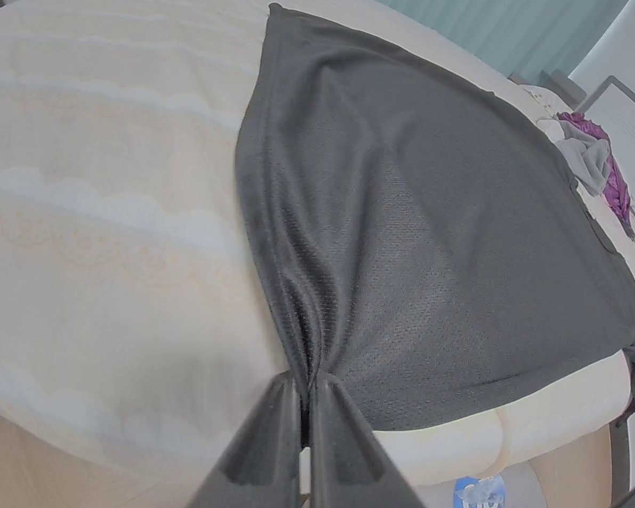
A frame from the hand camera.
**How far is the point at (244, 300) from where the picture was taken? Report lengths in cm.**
Approximately 10.0 centimeters

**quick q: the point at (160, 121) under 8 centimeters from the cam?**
No

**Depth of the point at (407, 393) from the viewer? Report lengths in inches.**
Approximately 4.0 inches

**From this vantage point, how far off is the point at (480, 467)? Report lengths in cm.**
Approximately 11.3 centimeters

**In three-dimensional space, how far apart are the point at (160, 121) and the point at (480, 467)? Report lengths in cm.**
Approximately 25.0 centimeters

